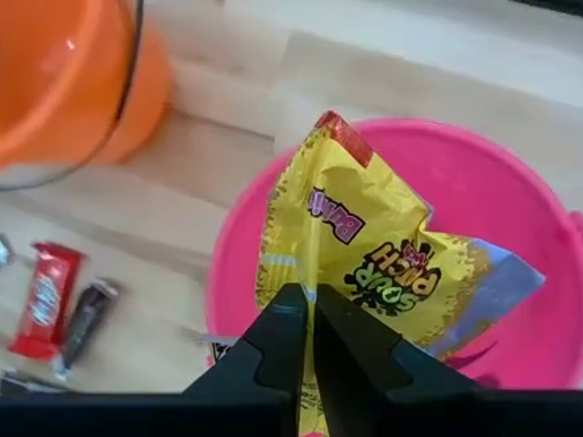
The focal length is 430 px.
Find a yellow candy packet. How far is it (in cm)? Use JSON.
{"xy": [436, 282], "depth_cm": 10.9}
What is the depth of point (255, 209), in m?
0.184
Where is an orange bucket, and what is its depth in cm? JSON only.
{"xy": [3, 84], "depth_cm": 29.6}
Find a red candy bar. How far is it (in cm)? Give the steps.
Position in the image: (37, 340)
Opposite edges: (31, 358), (60, 244)
Apparent size = √((60 - 31)² + (358 - 244)²) = 118 px
Physical size ≈ 8.8 cm
Depth = focal length × physical size / apparent size = 430 × 8.8 / 118 = 32.1 cm
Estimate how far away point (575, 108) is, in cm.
25.7
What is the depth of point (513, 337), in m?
0.194
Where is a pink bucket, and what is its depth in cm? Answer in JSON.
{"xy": [491, 198], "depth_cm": 18.1}
